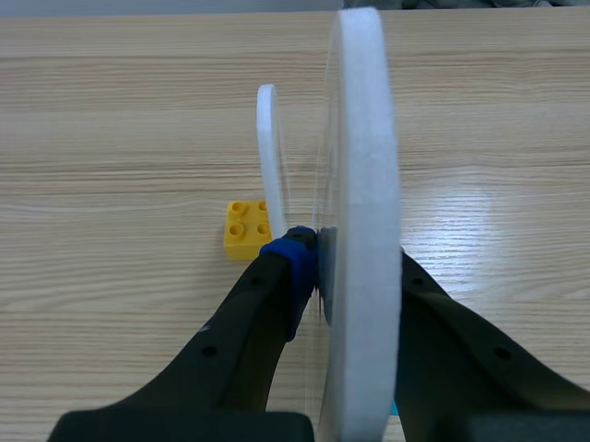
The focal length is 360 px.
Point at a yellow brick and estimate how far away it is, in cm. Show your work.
Location: (244, 229)
Endpoints: (246, 200), (248, 260)
Apparent span = sqrt((248 - 246)^2 + (260 - 200)^2) = 60 px
True span: about 3.7 cm
Depth = focal length * true span / apparent span = 360 * 3.7 / 60 = 22.2 cm
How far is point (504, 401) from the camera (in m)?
0.072
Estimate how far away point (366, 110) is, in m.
0.079
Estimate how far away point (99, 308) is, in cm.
21.1
